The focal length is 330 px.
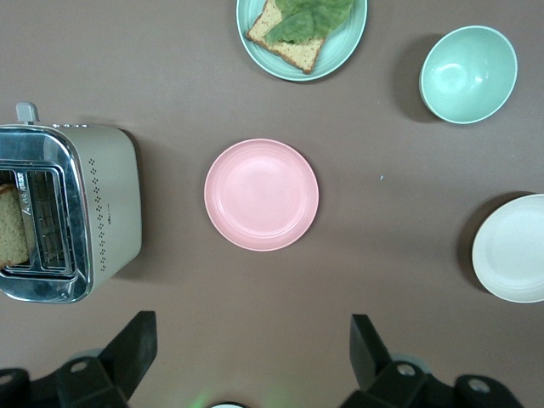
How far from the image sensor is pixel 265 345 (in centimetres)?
65.7

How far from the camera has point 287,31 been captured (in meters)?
0.49

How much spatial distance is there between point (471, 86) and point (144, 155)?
1.822 feet

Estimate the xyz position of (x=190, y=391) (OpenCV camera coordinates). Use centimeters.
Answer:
(-17.8, 39.1, 69.5)

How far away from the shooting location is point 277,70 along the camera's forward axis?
0.53m

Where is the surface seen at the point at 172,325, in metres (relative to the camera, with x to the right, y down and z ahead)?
(-0.207, 0.237, 0.661)

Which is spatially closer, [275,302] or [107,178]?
[107,178]

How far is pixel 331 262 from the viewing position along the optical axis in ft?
2.00

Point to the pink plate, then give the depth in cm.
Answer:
(262, 195), 59.0 cm

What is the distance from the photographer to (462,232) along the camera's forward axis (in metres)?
0.58

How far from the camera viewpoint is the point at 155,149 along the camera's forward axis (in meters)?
0.58

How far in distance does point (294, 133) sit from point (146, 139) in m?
0.26

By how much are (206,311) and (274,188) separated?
281 mm

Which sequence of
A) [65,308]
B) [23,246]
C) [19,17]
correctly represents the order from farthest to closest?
[65,308] → [19,17] → [23,246]

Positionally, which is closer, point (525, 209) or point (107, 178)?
point (107, 178)

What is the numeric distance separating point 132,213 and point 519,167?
0.66 meters

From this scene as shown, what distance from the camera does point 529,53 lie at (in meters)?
0.51

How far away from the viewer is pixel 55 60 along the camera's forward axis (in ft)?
1.83
